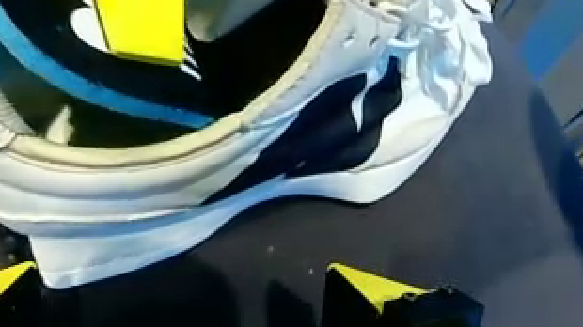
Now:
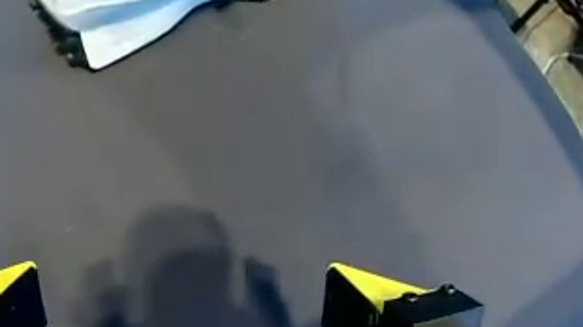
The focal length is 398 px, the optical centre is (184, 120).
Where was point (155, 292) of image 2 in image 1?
out of view
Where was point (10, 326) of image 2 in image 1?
on the gripper
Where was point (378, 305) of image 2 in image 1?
on the gripper
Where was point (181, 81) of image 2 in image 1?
out of view
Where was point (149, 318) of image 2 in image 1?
out of view
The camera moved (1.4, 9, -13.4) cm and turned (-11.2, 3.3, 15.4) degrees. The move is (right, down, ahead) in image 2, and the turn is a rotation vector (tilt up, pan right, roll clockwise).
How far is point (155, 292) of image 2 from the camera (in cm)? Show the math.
Same point in image 1: out of view, so can't triangulate
Depth ≈ 24.2 cm
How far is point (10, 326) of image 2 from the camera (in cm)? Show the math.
Same point in image 1: it moves with the camera, so can't triangulate
Depth ≈ 7.7 cm
